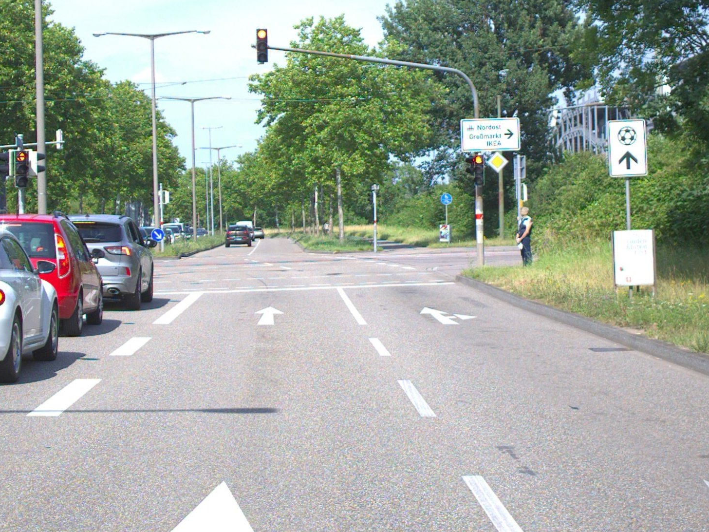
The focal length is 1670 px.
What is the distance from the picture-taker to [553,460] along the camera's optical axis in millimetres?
10749

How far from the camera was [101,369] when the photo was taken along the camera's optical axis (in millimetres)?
16967

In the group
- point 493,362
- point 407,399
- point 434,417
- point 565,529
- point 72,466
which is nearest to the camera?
point 565,529

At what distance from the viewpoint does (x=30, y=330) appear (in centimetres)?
1583

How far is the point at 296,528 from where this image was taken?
328 inches

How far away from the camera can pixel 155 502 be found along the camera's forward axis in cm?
910

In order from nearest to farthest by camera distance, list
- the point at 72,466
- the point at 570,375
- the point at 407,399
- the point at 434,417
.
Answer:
the point at 72,466 → the point at 434,417 → the point at 407,399 → the point at 570,375

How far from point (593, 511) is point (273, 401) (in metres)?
5.61

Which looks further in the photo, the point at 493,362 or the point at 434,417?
the point at 493,362

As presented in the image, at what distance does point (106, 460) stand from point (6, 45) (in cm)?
6963

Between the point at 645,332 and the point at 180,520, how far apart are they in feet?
42.7

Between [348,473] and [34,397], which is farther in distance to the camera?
[34,397]

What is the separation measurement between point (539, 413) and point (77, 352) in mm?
7207

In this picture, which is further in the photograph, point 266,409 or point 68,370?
point 68,370

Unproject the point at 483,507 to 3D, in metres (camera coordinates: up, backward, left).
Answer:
(-1.28, -8.94, -0.69)

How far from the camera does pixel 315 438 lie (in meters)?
11.9

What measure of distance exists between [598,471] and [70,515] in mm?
3418

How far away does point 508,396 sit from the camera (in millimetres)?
14721

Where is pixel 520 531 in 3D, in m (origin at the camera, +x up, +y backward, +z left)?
(-1.30, -8.25, -0.81)

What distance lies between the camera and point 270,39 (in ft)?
133

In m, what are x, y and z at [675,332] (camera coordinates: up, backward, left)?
(-0.79, -20.13, -3.85)

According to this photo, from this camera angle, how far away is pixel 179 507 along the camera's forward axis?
8.91 m

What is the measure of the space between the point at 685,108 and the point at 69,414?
16482 mm
